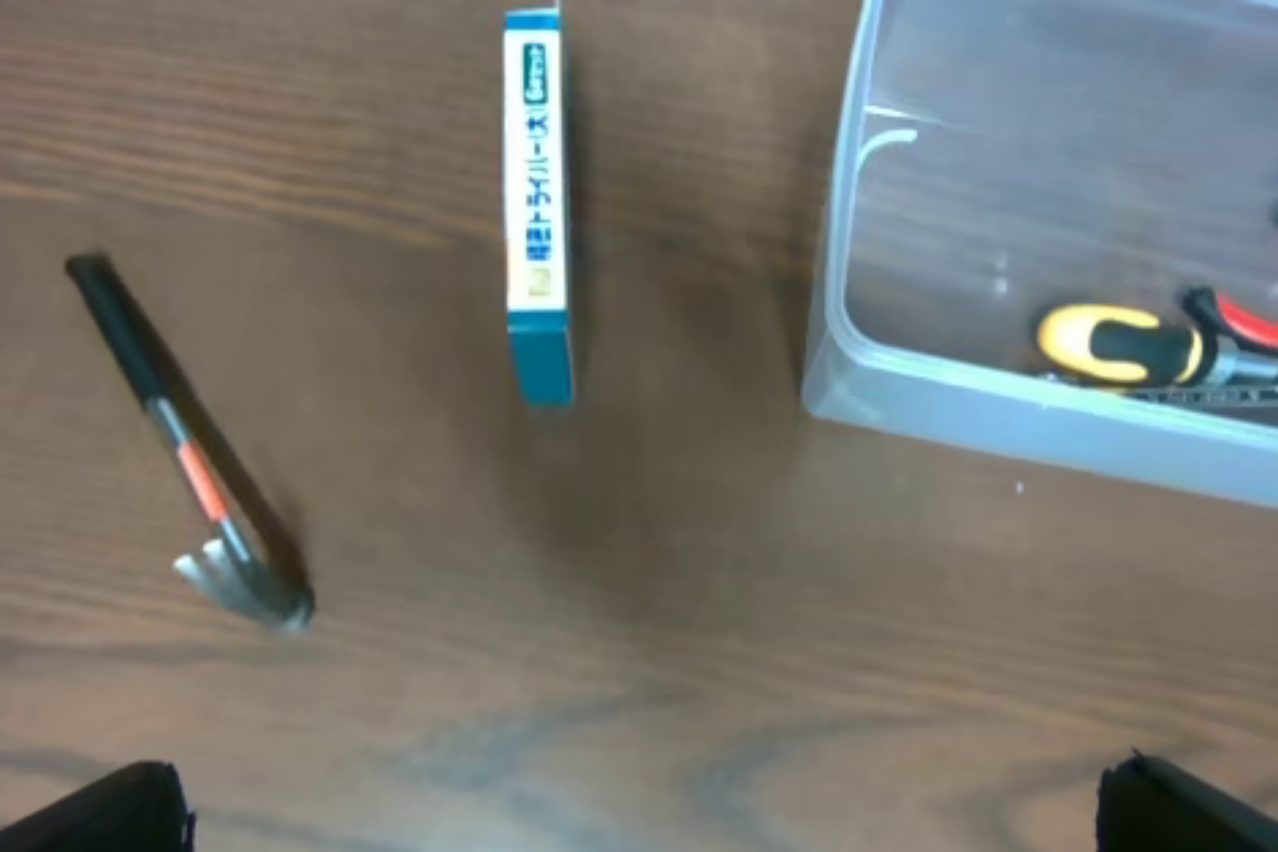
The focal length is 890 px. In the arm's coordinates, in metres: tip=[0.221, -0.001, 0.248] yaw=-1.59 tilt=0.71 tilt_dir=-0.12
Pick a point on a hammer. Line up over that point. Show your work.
Hammer: at (229, 571)
Spot straight below the gripper: (608, 738)
Offset right in the image ≈ -0.130 m
Offset up in the image ≈ 0.056 m
Image right, in the arm's axes = (cos(yaw), sin(yaw)) = (cos(-1.59), sin(-1.59)) = (-0.019, -1.000)
Image up, in the arm's axes = (-sin(yaw), cos(yaw)) = (1.000, -0.019)
Move = offset right × image right + offset up × image up = -0.130 × (-0.019, -1.000) + 0.056 × (1.000, -0.019) = (0.058, 0.129) m
Goal = tip + move = (0.221, -0.001) + (0.058, 0.129) = (0.279, 0.128) m
Length of the move = √(0.058² + 0.129²) = 0.141 m
Lined up to begin with (within 0.02 m)? 0.141 ≥ 0.02, so no
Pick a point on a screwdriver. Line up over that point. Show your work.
Screwdriver: at (1108, 343)
Spot straight below the gripper: (608, 738)
Offset right in the image ≈ 0.205 m
Offset up in the image ≈ 0.160 m
Image right, in the arm's axes = (cos(yaw), sin(yaw)) = (cos(-1.59), sin(-1.59)) = (-0.019, -1.000)
Image up, in the arm's axes = (-sin(yaw), cos(yaw)) = (1.000, -0.019)
Move = offset right × image right + offset up × image up = 0.205 × (-0.019, -1.000) + 0.160 × (1.000, -0.019) = (0.156, -0.208) m
Goal = tip + move = (0.221, -0.001) + (0.156, -0.208) = (0.377, -0.209) m
Length of the move = √(0.156² + (-0.208)²) = 0.260 m
Lined up to begin with (within 0.02 m)? 0.260 ≥ 0.02, so no
